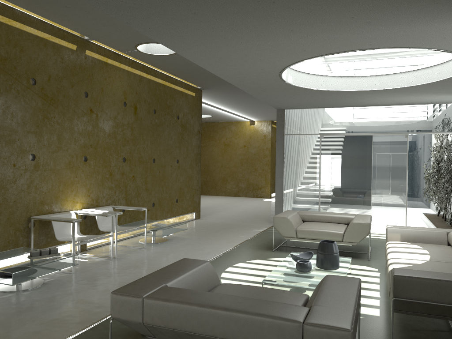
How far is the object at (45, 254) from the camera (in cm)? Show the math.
Endpoints: (27, 257), (59, 253)
True size ≈ 36.8 cm
Size in the image = sqrt((59 - 27)^2 + (257 - 253)^2) = 32 px
Focal length ≈ 390 px
Distance from the camera = focal length * true size / size in the image = 390 * 36.8 / 32 = 448.5 cm
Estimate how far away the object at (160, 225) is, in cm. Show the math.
Endpoints: (151, 225), (166, 224)
True size ≈ 27.0 cm
Size in the image = sqrt((166 - 151)^2 + (225 - 224)^2) = 15 px
Distance from the camera = focal length * true size / size in the image = 390 * 27.0 / 15 = 702.0 cm
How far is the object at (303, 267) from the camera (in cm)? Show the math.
Endpoints: (295, 266), (311, 266)
True size ≈ 18.3 cm
Size in the image = 311 - 295 = 16 px
Distance from the camera = focal length * true size / size in the image = 390 * 18.3 / 16 = 446.1 cm
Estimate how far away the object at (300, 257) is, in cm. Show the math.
Endpoints: (290, 254), (313, 253)
True size ≈ 29.0 cm
Size in the image = sqrt((313 - 290)^2 + (254 - 253)^2) = 23 px
Distance from the camera = focal length * true size / size in the image = 390 * 29.0 / 23 = 491.7 cm
